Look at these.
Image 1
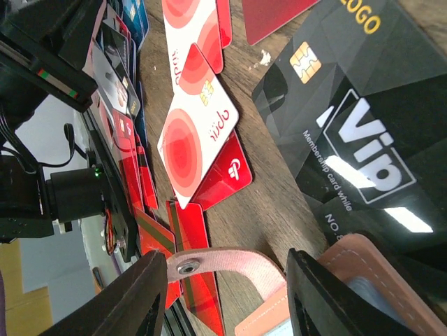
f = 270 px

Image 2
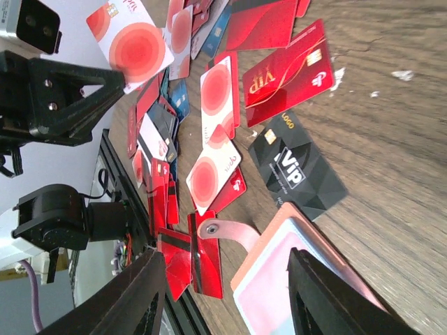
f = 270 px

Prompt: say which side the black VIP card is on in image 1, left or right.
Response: right

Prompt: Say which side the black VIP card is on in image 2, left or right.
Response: right

